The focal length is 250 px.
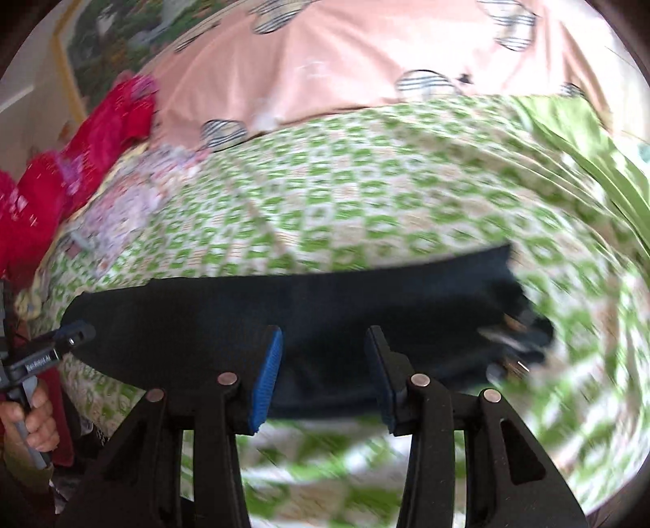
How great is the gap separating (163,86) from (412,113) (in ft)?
2.29

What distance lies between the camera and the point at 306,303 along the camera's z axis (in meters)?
0.21

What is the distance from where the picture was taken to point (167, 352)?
217mm

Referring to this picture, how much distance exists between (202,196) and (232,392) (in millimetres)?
509

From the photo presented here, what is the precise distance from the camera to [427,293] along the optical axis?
17.4 centimetres

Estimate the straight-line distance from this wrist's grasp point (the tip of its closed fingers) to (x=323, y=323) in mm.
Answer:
63

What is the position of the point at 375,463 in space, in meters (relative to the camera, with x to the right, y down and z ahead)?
(0.033, 0.122, 0.119)

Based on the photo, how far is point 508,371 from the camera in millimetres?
122

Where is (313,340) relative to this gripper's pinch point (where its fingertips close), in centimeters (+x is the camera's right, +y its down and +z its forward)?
(-0.8, 1.9, 5.7)

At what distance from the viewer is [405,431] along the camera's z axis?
65 mm

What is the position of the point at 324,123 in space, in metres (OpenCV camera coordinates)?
(0.005, -0.321, 0.486)

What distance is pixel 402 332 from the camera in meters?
0.16

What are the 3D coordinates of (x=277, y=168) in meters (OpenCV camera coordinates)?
(-0.088, -0.196, 0.458)

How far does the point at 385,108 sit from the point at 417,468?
0.58m

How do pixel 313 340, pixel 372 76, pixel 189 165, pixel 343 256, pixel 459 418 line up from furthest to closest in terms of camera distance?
pixel 189 165 → pixel 372 76 → pixel 343 256 → pixel 313 340 → pixel 459 418

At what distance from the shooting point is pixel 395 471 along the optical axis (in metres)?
0.11

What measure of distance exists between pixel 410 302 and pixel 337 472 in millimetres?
132

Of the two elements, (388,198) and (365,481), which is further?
(388,198)

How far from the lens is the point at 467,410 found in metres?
0.06

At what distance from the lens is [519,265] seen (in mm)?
169

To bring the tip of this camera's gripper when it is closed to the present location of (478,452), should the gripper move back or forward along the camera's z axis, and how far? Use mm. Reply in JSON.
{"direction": "back", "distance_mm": 81}

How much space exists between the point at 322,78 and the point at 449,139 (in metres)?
0.32

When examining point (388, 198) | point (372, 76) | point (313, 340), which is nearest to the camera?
point (313, 340)

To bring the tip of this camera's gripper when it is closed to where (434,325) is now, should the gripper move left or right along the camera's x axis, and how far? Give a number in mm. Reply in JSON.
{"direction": "right", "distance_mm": 75}

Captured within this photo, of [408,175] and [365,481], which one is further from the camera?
[408,175]

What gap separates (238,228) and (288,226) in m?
0.09

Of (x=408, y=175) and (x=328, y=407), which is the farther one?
(x=408, y=175)
